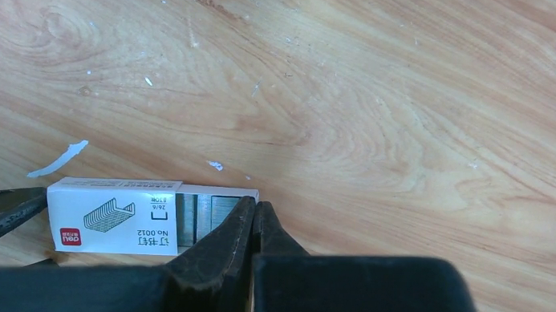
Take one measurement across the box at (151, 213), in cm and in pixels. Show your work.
Actual size ≈ 3.2 cm
Edges: (150, 253), (153, 180)
Apparent size = √((153 - 150)² + (253 - 180)²) = 73 px
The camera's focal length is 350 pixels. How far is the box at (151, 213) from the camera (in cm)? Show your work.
Distance from the camera = focal length × actual size / apparent size = 350 × 3.2 / 73 = 15.3 cm
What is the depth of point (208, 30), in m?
0.141
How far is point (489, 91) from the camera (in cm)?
15.2
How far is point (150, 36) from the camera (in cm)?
14.0
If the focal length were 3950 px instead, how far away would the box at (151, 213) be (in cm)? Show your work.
Distance from the camera = focal length × actual size / apparent size = 3950 × 3.2 / 73 = 173.2 cm
